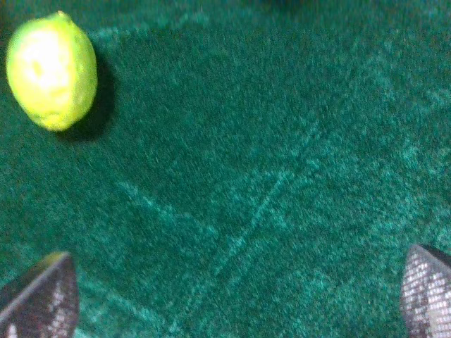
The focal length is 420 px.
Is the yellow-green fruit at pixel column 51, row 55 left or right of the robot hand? left
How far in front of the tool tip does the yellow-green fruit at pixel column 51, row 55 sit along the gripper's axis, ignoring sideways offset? 8.6 in
